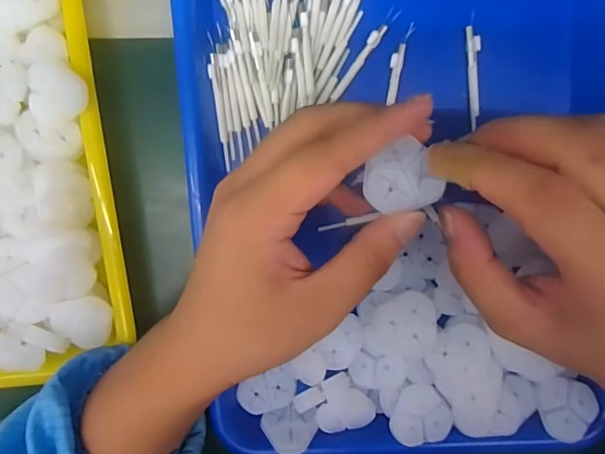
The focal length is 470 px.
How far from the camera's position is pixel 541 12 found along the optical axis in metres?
0.274

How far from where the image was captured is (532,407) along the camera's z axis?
0.287 metres

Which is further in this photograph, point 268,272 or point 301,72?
point 301,72

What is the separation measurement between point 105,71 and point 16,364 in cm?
19.0

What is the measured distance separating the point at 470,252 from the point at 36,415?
0.230 metres

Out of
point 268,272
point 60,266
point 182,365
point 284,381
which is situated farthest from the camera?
point 284,381

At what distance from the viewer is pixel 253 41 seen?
274 mm

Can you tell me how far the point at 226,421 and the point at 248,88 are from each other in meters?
0.207

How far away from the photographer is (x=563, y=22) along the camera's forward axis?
27.3cm

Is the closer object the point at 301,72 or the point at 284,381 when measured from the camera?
the point at 301,72

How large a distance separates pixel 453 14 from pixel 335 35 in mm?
71

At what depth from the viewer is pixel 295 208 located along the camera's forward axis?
19.0 cm

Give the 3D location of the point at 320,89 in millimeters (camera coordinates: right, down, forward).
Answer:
(11, -83, 284)

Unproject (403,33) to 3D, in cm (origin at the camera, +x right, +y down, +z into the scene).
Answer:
(6.0, -11.4, 27.8)

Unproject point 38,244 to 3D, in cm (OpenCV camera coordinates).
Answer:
(-15.6, 1.0, 27.4)

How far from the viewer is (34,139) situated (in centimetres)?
27.9

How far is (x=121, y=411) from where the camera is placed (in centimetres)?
23.9

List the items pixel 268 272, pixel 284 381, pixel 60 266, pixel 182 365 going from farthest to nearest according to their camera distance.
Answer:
1. pixel 284 381
2. pixel 60 266
3. pixel 182 365
4. pixel 268 272

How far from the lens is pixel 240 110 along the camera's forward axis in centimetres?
28.7

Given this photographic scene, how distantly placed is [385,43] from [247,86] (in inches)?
3.39

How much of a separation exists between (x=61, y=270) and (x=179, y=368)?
0.106 m

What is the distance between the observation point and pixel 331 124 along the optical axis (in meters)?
0.204
